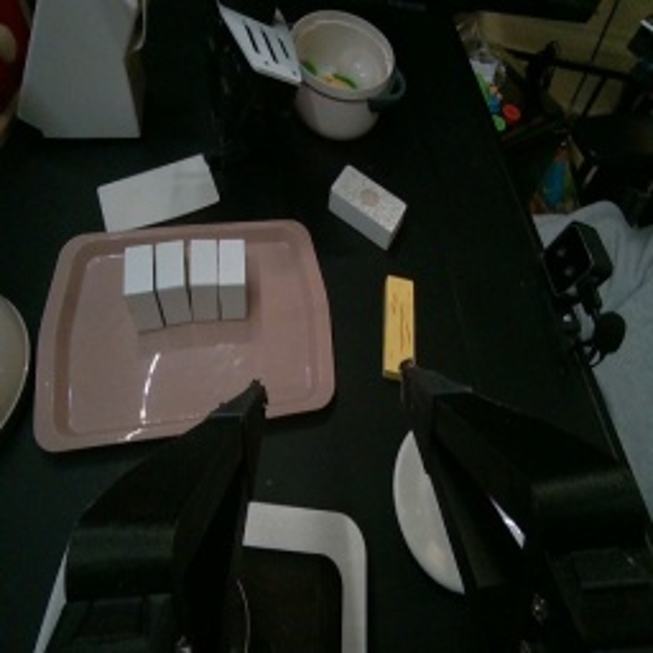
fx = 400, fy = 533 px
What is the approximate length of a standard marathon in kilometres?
About 42 kilometres
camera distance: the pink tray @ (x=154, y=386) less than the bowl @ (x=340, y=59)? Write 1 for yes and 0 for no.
1
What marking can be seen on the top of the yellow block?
The yellow block has dark, wavy lines running along its length.
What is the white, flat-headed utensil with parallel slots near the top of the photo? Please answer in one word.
Spatula
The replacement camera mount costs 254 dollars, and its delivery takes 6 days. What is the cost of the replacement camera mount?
The replacement camera mount costs 254 dollars.
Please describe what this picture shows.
The picture shows a dark table seen from above two black gripper fingers, with white blocks on a tray, a yellow block, a pot and several pale dishes.
